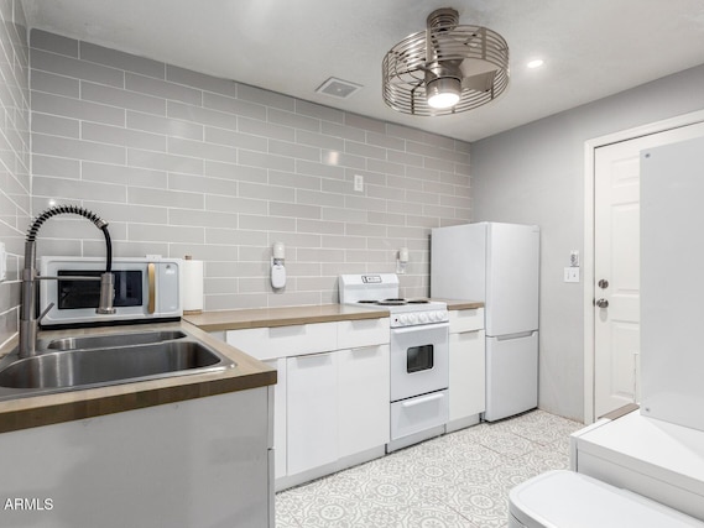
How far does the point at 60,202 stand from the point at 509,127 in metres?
3.22

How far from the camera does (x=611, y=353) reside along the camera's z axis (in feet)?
9.25

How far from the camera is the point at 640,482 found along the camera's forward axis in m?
1.03

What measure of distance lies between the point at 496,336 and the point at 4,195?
2860 millimetres

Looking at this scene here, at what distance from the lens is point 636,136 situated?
2.66 metres

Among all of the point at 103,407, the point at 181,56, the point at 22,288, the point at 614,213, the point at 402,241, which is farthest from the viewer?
the point at 402,241

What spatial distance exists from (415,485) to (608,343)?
1.73 m

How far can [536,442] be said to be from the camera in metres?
2.67

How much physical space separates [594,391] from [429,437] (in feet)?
4.12

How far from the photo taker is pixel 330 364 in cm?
227

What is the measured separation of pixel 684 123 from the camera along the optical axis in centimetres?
243

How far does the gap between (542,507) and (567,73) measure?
2.44 meters

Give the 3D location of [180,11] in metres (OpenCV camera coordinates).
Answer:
(-0.80, -1.17, 1.92)

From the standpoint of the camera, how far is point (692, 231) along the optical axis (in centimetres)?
114

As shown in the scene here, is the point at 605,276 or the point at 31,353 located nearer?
the point at 31,353

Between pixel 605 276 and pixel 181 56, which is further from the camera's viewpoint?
pixel 605 276

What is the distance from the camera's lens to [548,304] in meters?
3.19

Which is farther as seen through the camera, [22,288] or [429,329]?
[429,329]

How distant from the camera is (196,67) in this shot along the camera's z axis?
244 cm

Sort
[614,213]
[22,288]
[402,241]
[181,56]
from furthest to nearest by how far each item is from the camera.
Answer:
[402,241] → [614,213] → [181,56] → [22,288]

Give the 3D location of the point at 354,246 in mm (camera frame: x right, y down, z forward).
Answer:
(21, -132, 3120)

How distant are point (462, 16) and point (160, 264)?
6.20ft

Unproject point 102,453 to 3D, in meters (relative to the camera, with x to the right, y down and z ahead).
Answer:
(-0.51, 0.39, 0.86)
